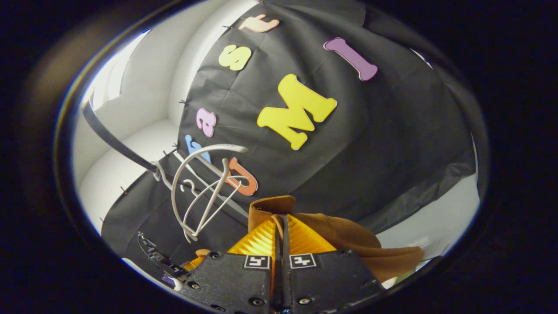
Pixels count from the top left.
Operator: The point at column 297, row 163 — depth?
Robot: about 767 mm
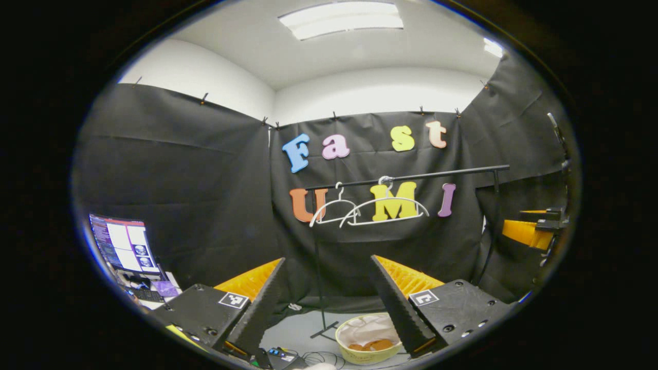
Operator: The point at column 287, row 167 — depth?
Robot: about 1318 mm
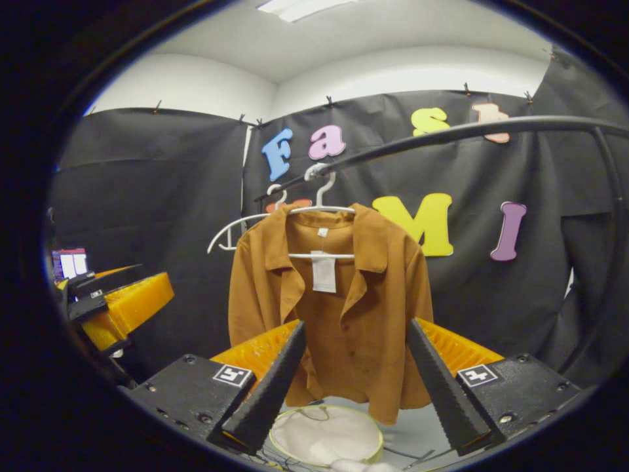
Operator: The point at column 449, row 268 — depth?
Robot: about 757 mm
